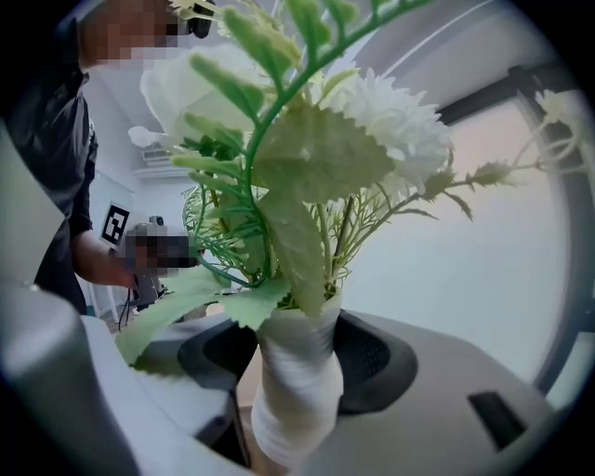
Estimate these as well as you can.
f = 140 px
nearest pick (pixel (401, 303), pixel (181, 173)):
pixel (401, 303)
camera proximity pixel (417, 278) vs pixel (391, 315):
pixel (417, 278)
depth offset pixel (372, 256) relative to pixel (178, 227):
-156.4 cm
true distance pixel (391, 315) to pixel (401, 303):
11.3 cm
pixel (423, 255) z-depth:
57.6 cm
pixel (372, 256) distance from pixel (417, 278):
34.3 cm
